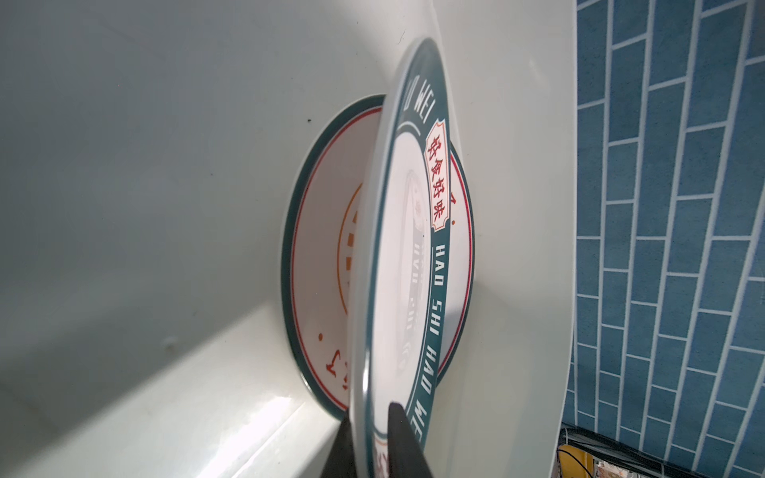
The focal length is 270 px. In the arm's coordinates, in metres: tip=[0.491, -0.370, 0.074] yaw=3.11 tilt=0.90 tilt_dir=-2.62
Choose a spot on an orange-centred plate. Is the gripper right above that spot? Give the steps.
Orange-centred plate: pixel (327, 248)
Where the gripper would land: (289, 371)
Error right in the picture: about 0.018 m
Error up in the picture: about 0.055 m
Picture right, in the arm's axes = (cos(yaw), sin(yaw)) = (cos(3.11), sin(3.11)) = (-1.000, 0.032)
Picture up, in the arm's axes = (-sin(yaw), cos(yaw)) = (-0.032, -1.000)
Move = error right * picture right + error up * picture up = 0.018 * (-1.000, 0.032) + 0.055 * (-0.032, -1.000) = (-0.020, -0.054) m
Target = tip + move = (0.491, -0.370) + (-0.020, -0.054) = (0.471, -0.424) m
Length of the move = sqrt((-0.020)^2 + (-0.054)^2) = 0.058 m
Lined up (within 0.02 m)? 0.058 >= 0.02, so no
